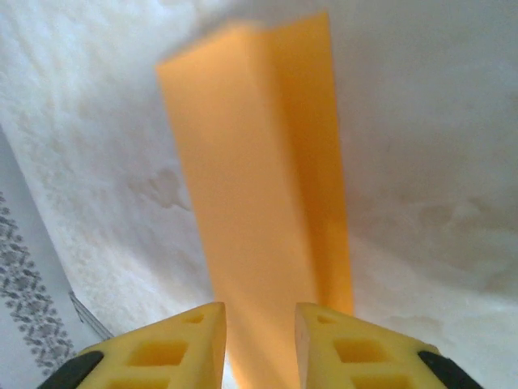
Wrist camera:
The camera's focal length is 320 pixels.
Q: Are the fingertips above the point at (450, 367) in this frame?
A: yes
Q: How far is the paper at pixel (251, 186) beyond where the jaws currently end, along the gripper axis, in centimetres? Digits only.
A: 5.5
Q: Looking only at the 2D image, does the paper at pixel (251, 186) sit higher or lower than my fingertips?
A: higher
